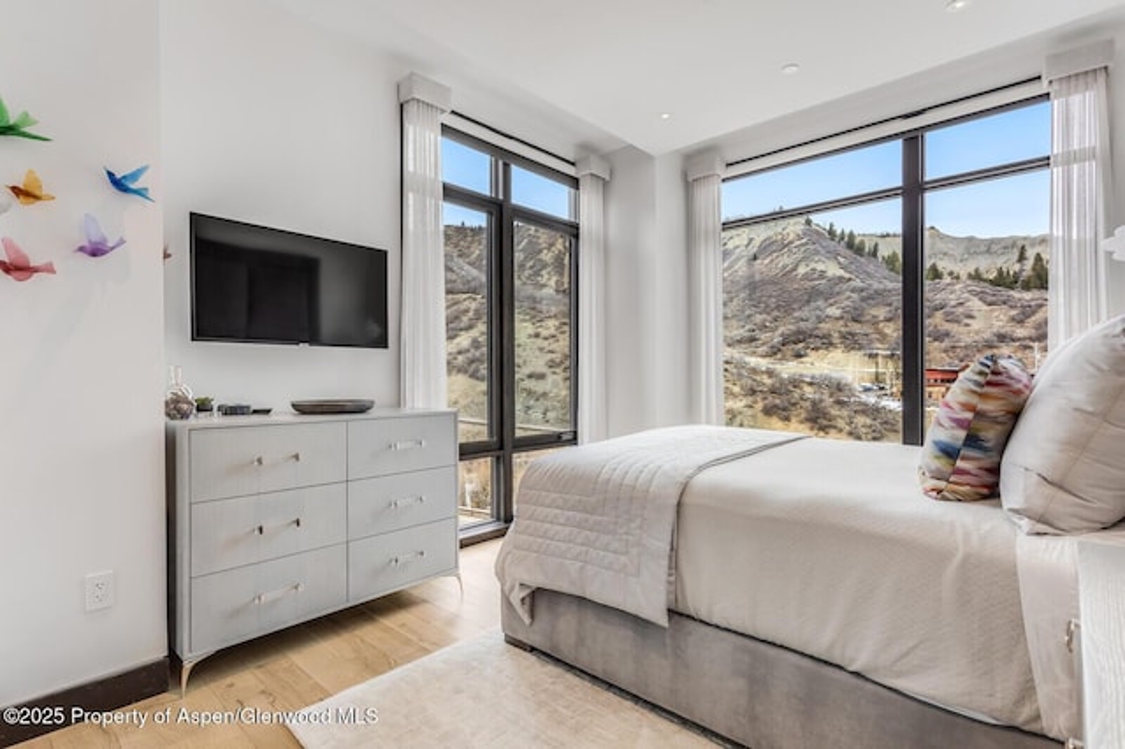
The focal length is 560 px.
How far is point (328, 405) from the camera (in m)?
2.256
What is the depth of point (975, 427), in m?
1.318
